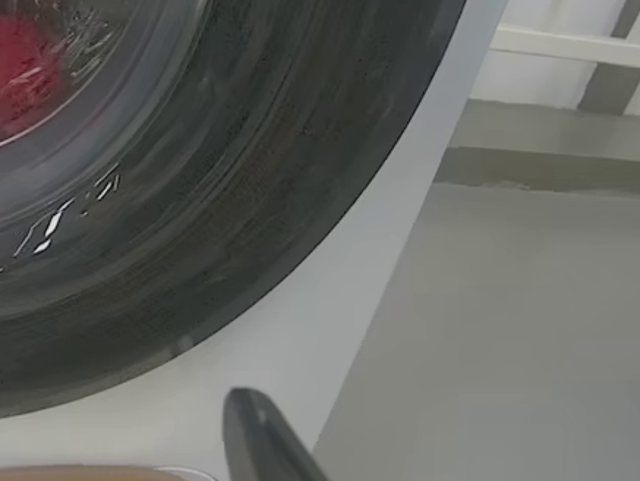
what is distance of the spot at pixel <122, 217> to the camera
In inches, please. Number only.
12.9

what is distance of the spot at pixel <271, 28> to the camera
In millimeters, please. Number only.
303

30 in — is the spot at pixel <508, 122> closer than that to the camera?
no

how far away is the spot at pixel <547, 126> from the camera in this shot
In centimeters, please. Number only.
152.2

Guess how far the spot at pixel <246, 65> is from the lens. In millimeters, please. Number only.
310

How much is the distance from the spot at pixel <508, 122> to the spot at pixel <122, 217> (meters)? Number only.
1.255

